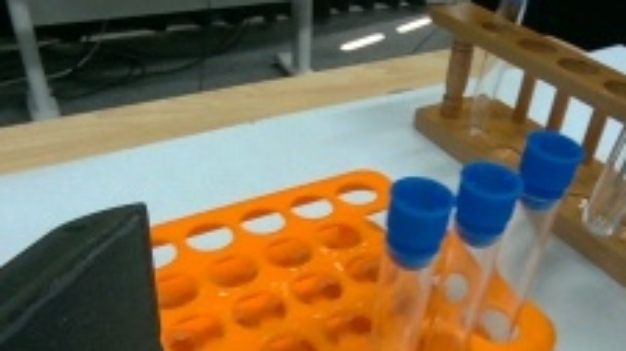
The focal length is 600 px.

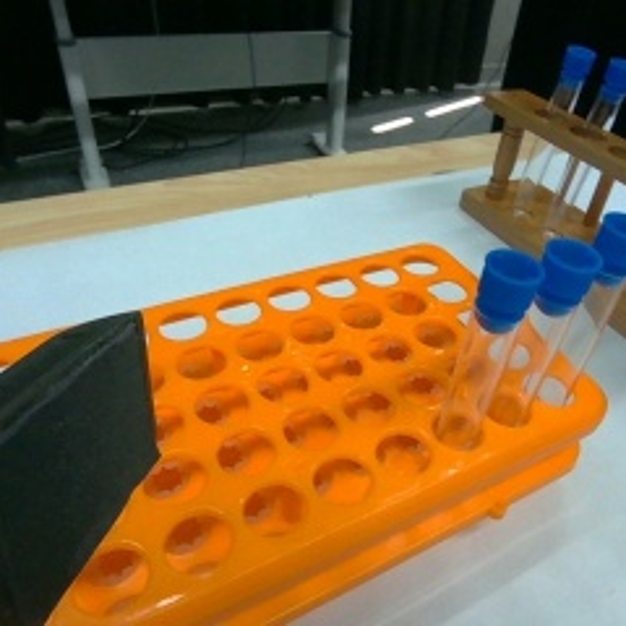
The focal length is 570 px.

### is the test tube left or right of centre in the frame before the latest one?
right

